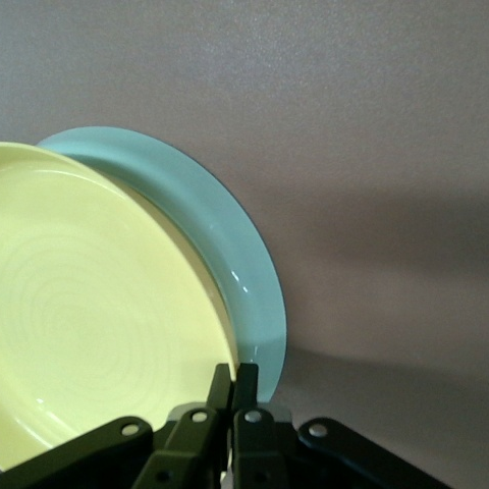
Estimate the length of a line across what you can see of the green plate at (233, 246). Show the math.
Real size ≈ 13.2 cm
Edges: (97, 127), (285, 342)
Size in the image = √((285 - 97)² + (342 - 127)²) = 286 px
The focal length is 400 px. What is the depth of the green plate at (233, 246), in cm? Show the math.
Depth = focal length · real size / size in the image = 400 · 13.2 / 286 = 18.5 cm
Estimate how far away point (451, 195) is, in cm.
14.3
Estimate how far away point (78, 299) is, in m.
0.191
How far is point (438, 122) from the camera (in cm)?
13.8
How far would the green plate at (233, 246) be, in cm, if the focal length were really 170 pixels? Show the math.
Depth = focal length · real size / size in the image = 170 · 13.2 / 286 = 7.8 cm
